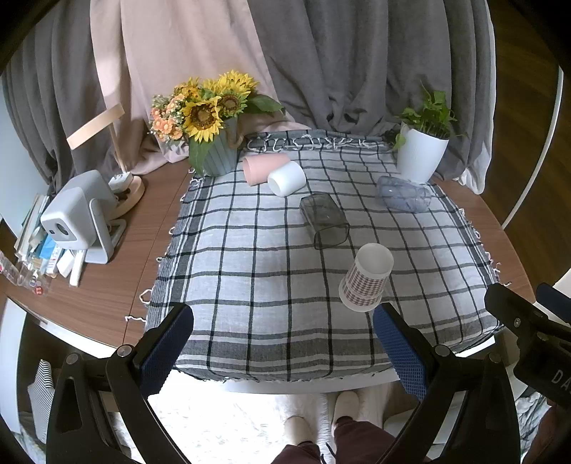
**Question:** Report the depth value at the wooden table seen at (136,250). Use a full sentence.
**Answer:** The camera depth at the wooden table seen at (136,250) is 16.5 in.

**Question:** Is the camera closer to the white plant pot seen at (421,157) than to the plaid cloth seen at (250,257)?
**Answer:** no

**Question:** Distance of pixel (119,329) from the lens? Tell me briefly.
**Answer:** Looking through the camera, pixel (119,329) is about 11.8 in away.

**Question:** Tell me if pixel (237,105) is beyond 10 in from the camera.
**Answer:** yes

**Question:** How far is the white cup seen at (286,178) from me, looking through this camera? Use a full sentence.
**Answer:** The white cup seen at (286,178) sits 17.7 in from the camera.

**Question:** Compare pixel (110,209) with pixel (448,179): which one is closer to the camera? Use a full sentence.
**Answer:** Comparing pixel (110,209) with pixel (448,179), the nearer to the camera is pixel (110,209).

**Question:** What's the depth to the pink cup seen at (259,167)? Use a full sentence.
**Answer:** The camera depth at the pink cup seen at (259,167) is 18.6 in.

